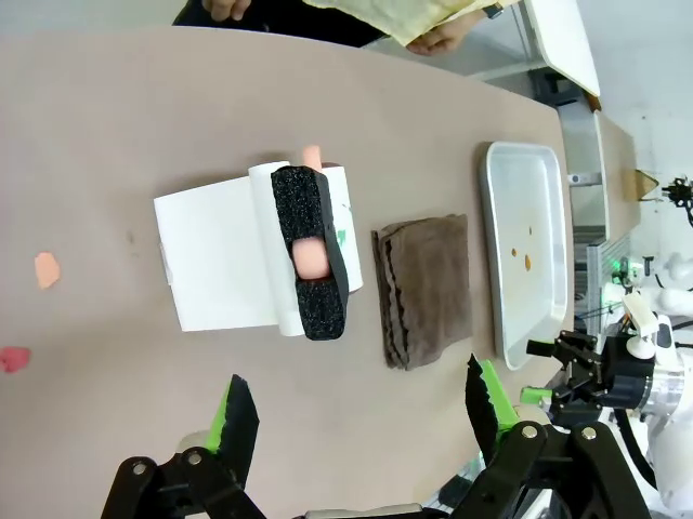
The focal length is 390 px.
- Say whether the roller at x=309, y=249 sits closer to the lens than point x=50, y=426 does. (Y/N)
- Y
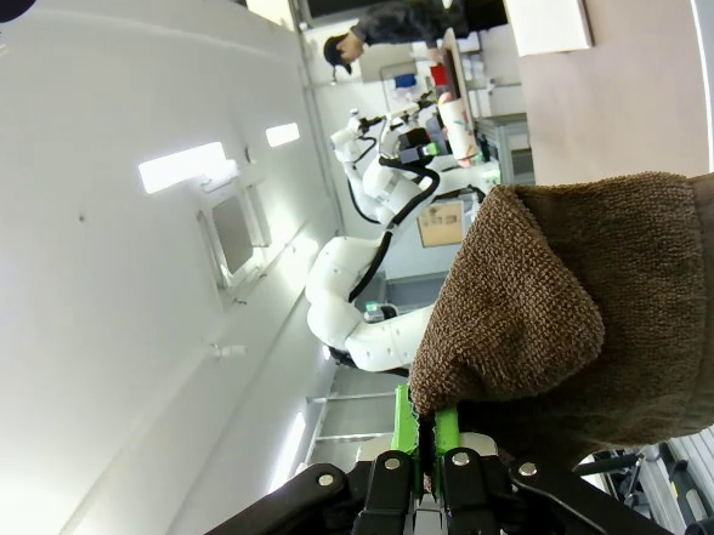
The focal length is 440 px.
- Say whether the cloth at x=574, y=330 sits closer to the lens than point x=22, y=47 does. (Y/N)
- Y
